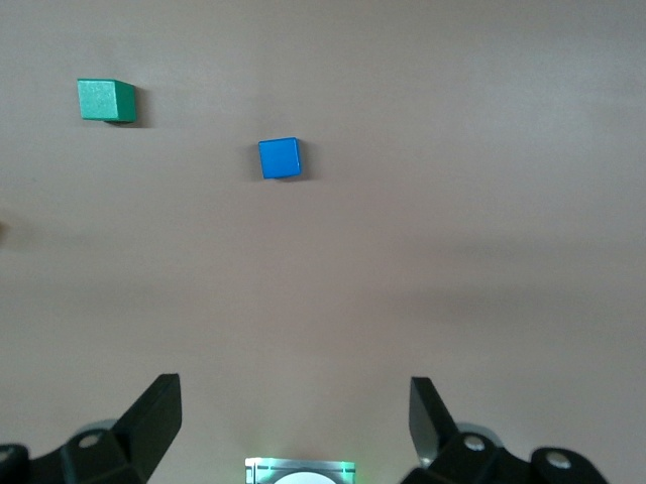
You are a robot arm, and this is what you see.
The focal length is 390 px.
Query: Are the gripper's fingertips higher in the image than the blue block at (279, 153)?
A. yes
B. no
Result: B.
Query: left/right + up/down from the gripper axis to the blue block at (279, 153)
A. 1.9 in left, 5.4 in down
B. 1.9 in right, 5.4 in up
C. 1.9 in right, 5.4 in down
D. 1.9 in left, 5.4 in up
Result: D.
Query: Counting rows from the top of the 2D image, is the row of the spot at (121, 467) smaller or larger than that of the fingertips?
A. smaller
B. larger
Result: B.
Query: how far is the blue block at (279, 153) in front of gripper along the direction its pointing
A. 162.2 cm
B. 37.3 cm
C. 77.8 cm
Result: B.
